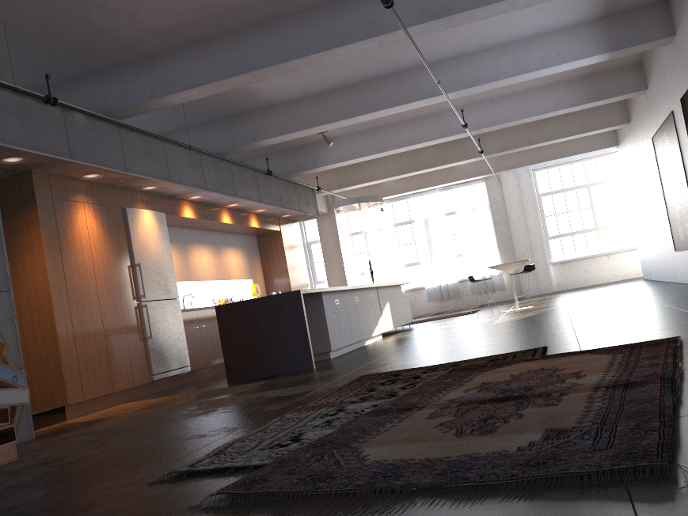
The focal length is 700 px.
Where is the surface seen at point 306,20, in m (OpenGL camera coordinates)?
(-0.41, 2.63, -7.83)

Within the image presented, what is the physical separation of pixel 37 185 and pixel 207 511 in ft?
20.1

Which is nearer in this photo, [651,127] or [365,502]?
[365,502]

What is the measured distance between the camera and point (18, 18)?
693cm

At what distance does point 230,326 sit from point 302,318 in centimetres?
95

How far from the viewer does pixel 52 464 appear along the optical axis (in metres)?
4.49

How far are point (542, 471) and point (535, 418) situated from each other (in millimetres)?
813

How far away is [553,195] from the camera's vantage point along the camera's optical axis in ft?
68.9

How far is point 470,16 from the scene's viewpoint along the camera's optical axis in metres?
7.47

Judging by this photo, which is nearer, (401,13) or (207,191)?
(401,13)

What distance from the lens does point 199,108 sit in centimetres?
1059

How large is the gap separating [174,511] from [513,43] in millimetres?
8905

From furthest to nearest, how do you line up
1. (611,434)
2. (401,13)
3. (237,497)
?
(401,13) > (237,497) > (611,434)

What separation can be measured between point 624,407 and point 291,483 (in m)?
1.41

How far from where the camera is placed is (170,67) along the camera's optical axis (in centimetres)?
831

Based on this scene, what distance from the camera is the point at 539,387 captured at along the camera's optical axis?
380cm

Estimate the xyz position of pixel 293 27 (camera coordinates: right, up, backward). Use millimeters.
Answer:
(-565, 2573, -7876)

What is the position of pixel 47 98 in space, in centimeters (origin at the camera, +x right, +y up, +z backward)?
(-301, 162, -725)

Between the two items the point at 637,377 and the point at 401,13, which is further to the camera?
the point at 401,13

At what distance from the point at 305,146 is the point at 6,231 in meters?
7.14

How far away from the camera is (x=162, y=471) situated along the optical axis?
140 inches

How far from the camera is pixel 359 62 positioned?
9800mm

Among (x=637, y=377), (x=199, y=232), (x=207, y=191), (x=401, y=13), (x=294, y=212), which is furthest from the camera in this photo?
(x=294, y=212)
